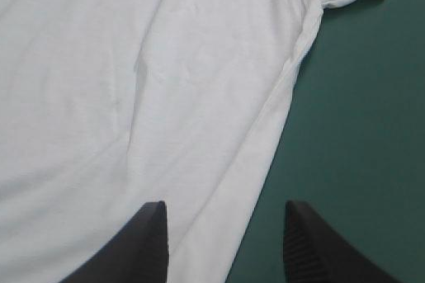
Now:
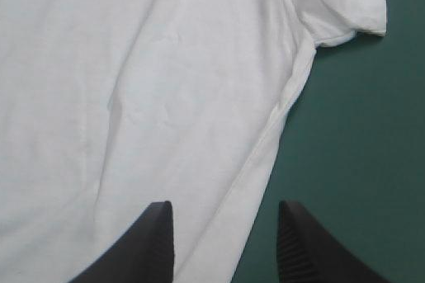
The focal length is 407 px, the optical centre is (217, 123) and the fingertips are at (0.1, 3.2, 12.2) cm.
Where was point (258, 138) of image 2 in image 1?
[273, 87]
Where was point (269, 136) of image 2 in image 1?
[283, 84]
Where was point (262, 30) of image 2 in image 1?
out of view
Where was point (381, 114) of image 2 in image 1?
[386, 63]
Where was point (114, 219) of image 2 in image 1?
[144, 163]
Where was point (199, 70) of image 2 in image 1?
[216, 35]
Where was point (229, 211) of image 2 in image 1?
[250, 150]
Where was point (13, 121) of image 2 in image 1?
[49, 85]
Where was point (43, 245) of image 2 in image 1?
[80, 187]
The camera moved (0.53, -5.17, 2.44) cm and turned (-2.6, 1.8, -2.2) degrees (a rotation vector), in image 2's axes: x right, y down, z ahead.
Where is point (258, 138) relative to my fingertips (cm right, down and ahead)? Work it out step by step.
Same point in image 1: (273, 87)
Lens distortion: small
Without the rotation = (273, 87) rotated by (2.6, -1.8, 2.2) degrees = (262, 70)
Disparity in y = 70 - 138 = -68 px
Pixels from centre = 70 - 123 = -53 px
Depth = (focal length * move down - pixels from centre * move ahead) / disparity = (407 * (-5.17) - (-53) * 2.44) / (-68) = (-2104.19 - (-129.32)) / (-68) = -1974.87 / (-68) = 29.0 cm
Right of the camera = (x - centre x) * depth / focal length = (258 - 217) * 29.0 / 407 = 2.9 cm
Down from the camera = (y - centre y) * depth / focal length = (138 - 123) * 29.0 / 407 = 1.1 cm
From the fingertips = (right, down, depth) - fingertips = (2.9, 1.1, 29.0) - (0.1, 3.2, 12.2) = (2.8, -2.1, 16.8) cm
Is that point where the fingertips would close? no
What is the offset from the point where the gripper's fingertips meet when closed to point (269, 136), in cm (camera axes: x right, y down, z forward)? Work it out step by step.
Same point in image 1: (283, 84)
Lens distortion: small
Without the rotation = (283, 84) rotated by (2.6, -1.8, 2.2) degrees = (272, 68)
Disparity in y = 68 - 136 = -68 px
Pixels from centre = 68 - 123 = -55 px
Depth = (focal length * move down - pixels from centre * move ahead) / disparity = (407 * (-5.17) - (-55) * 2.44) / (-68) = (-2104.19 - (-134.2)) / (-68) = -1969.99 / (-68) = 29.0 cm
Right of the camera = (x - centre x) * depth / focal length = (269 - 217) * 29.0 / 407 = 3.7 cm
Down from the camera = (y - centre y) * depth / focal length = (136 - 123) * 29.0 / 407 = 0.9 cm
From the fingertips = (right, down, depth) - fingertips = (3.7, 0.9, 29.0) - (0.1, 3.2, 12.2) = (3.6, -2.3, 16.8) cm
Is that point where the fingertips would close? no
